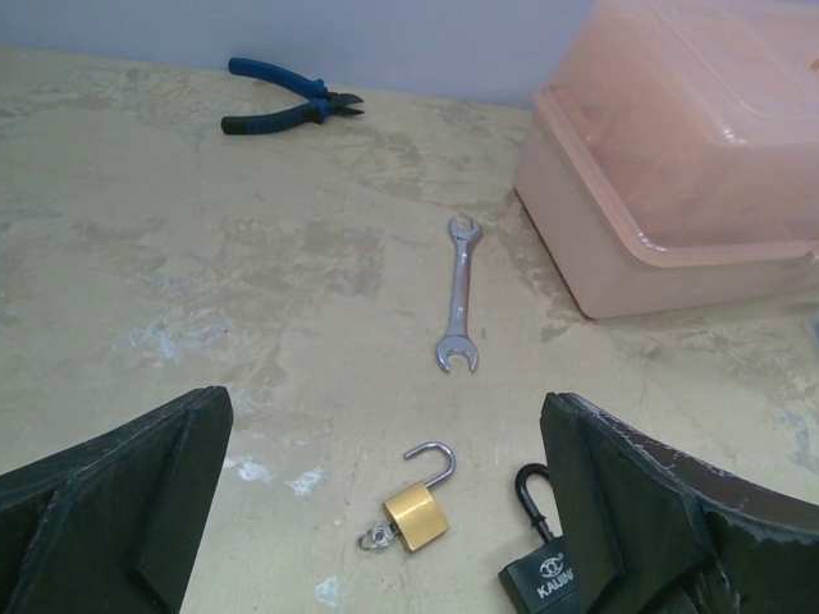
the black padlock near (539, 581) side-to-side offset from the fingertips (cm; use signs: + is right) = 8.7
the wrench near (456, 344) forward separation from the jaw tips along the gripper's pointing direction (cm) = 20.2
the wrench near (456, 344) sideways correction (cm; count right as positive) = 4.3
